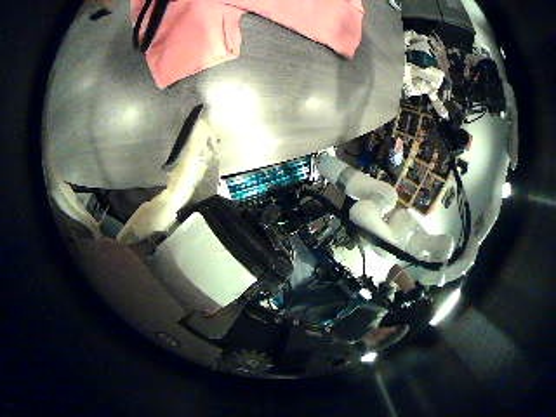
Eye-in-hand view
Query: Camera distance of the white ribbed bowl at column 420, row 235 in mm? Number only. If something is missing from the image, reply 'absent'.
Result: absent
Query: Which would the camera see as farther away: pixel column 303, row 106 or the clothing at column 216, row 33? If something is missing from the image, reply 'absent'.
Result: pixel column 303, row 106
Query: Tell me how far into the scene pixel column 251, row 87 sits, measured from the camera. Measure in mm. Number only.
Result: 234
